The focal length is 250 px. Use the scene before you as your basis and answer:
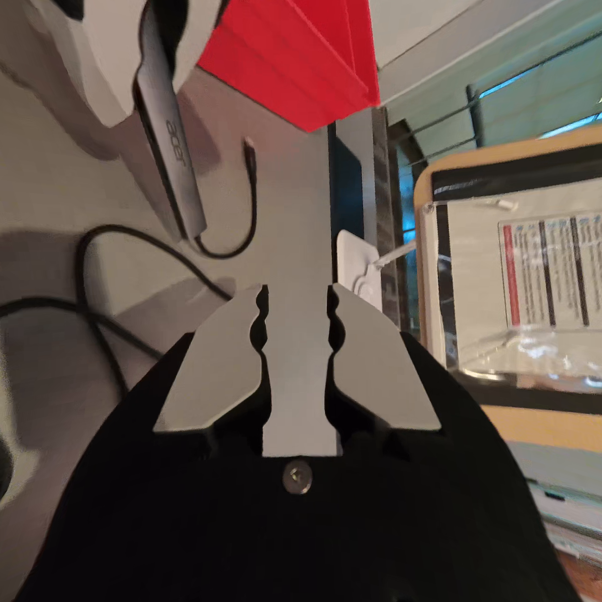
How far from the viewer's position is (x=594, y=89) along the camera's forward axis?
3.185 meters

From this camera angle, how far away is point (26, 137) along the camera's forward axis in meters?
0.146

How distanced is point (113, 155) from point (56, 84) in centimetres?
4.3

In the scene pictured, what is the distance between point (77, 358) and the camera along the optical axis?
0.512ft

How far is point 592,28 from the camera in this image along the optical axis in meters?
2.520

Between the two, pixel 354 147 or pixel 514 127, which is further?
pixel 514 127

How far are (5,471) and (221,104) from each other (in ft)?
1.045

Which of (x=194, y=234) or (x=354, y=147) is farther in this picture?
(x=354, y=147)

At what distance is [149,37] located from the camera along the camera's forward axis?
0.379 feet

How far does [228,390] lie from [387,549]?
4.9cm

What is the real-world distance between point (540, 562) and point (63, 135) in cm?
26.7

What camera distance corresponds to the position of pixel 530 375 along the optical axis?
10.67 inches

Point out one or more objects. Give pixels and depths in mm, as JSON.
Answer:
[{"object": "wooden-framed board", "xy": [521, 260], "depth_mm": 284}, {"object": "hub", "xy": [169, 140], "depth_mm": 140}, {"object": "white wall socket", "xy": [358, 264], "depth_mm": 452}]

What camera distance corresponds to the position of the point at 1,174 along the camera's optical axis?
0.452 ft

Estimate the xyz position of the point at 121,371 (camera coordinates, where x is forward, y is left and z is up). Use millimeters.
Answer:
(169, 120, -47)

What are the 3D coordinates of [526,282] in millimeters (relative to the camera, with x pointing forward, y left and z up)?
(280, -250, 20)

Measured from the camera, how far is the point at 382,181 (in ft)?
8.885

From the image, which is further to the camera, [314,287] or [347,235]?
[347,235]
